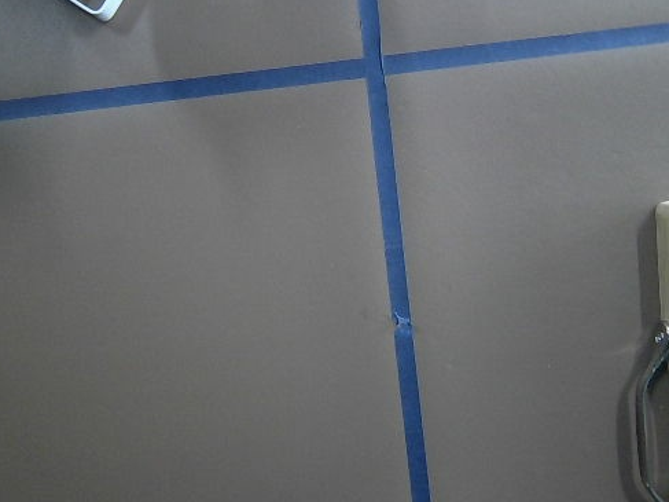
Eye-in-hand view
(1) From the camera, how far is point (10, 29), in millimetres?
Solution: Around 317 millimetres.
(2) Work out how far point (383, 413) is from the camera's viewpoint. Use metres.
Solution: Around 0.342 metres.
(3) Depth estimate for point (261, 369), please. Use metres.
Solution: Around 0.337 metres.
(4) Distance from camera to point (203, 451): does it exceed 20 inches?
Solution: No.
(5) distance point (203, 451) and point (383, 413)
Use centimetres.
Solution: Around 9.8 centimetres.
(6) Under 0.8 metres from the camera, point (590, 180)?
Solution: Yes.
